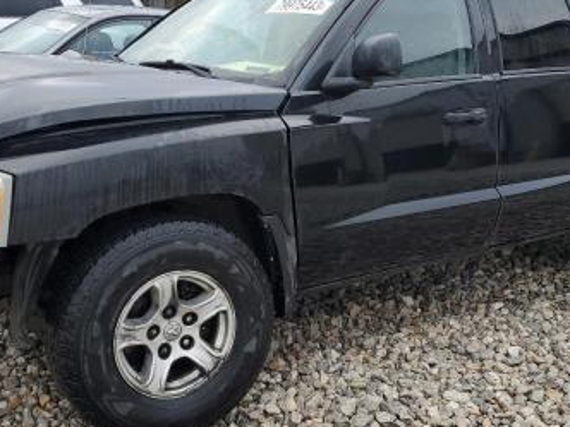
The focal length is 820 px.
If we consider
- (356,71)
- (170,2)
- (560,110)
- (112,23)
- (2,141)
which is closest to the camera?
(2,141)

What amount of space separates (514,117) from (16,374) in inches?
103

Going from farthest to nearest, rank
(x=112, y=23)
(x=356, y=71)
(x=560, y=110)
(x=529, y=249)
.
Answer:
(x=112, y=23), (x=529, y=249), (x=560, y=110), (x=356, y=71)

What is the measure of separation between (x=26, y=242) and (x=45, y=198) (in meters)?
0.16

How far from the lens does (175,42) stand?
4046 millimetres

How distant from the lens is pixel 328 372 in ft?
12.6

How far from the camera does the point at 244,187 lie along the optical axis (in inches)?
124

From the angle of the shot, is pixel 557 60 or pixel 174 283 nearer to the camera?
pixel 174 283

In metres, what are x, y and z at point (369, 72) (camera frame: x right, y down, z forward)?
(0.34, -0.57, 3.31)

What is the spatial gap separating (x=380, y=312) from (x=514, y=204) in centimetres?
94

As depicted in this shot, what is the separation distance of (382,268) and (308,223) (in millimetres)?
531

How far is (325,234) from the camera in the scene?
3.43 metres

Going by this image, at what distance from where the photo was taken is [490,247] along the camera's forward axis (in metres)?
4.17

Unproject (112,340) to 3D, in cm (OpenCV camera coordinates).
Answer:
(-61, 45, 291)

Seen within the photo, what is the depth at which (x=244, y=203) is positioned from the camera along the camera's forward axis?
3278mm

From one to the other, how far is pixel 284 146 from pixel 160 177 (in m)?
0.55

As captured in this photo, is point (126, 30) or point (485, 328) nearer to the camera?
point (485, 328)

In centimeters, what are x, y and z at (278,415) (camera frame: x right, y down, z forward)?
(-2, 85, 346)

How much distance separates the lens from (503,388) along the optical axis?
380 cm

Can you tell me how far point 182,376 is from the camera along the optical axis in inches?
126

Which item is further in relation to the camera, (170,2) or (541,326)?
(170,2)

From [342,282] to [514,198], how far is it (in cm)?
106

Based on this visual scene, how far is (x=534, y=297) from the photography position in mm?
4898
